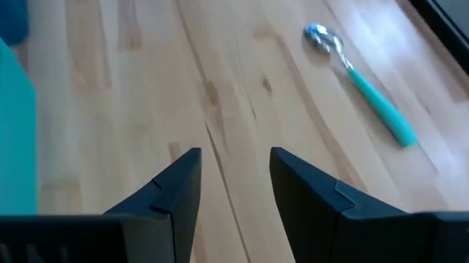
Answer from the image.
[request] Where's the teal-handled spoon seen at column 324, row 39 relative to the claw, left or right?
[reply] right
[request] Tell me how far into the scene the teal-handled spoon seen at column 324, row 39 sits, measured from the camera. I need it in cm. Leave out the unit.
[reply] 33.6
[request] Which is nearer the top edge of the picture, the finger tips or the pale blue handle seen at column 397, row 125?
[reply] the pale blue handle seen at column 397, row 125
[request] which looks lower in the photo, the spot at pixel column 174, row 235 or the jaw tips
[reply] the spot at pixel column 174, row 235
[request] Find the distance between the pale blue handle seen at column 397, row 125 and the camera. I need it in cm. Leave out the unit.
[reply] 29.0
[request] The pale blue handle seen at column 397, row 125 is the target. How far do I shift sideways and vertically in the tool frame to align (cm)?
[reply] right: 19.1, then down: 5.3
